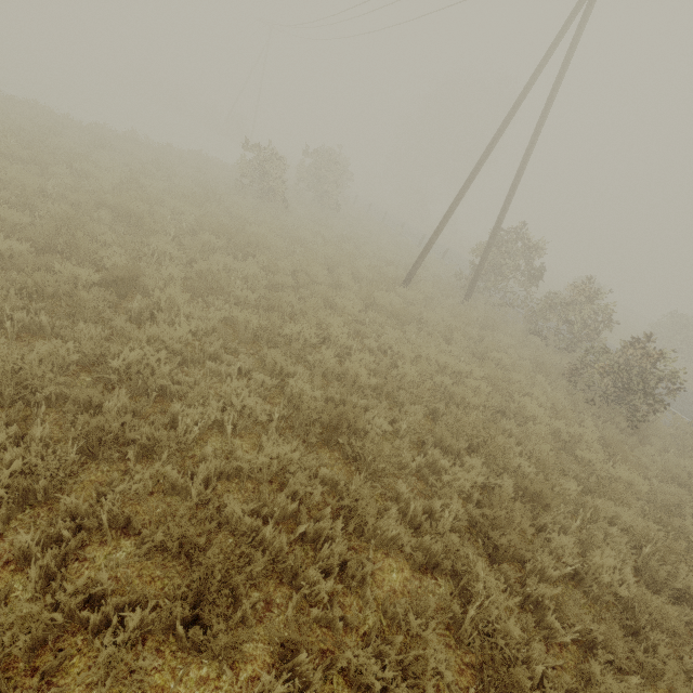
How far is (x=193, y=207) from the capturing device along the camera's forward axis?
34.1ft

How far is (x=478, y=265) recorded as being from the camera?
14.4 metres

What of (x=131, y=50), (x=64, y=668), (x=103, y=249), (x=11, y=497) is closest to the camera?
(x=64, y=668)

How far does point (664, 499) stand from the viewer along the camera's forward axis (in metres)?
6.66

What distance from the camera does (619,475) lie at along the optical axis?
6.59 meters

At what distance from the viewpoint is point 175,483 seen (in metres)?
3.51

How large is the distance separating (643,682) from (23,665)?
5.70 metres

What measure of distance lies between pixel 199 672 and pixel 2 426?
107 inches

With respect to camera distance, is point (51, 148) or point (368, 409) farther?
point (51, 148)

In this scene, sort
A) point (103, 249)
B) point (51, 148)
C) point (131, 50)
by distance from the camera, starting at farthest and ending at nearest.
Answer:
1. point (131, 50)
2. point (51, 148)
3. point (103, 249)

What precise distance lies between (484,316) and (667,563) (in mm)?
9090

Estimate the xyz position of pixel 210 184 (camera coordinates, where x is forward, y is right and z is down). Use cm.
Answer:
(1405, -551, -657)

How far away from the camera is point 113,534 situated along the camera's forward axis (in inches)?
121

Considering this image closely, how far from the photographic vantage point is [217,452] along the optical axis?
407 cm

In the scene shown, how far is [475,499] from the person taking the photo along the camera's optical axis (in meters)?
4.92

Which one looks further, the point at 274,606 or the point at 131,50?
the point at 131,50

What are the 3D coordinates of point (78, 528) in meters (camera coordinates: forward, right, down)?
(2.96, -2.29, 1.56)

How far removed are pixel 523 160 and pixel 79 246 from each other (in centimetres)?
1347

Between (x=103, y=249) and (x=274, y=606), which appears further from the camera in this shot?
(x=103, y=249)

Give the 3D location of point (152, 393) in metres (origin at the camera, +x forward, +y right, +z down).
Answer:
(4.38, -2.45, 0.59)
